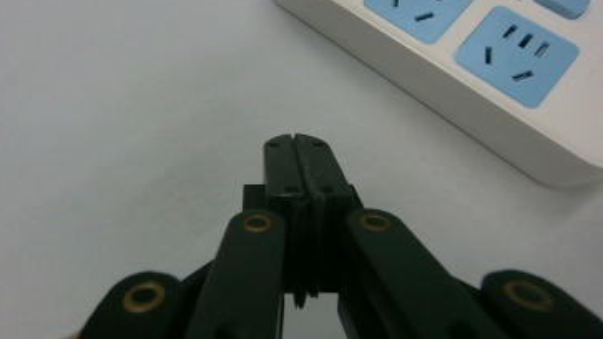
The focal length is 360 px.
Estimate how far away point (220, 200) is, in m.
0.156
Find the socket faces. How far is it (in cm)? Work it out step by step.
Pixel: (517, 57)
Edge pixels: (476, 28), (557, 80)
Apparent size = sqrt((557 - 476)^2 + (80 - 28)^2) = 96 px
Real size ≈ 3.4 cm
Depth = focal length * real size / apparent size = 360 * 3.4 / 96 = 12.8 cm
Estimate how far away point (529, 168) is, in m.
0.142
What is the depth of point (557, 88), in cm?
12.9
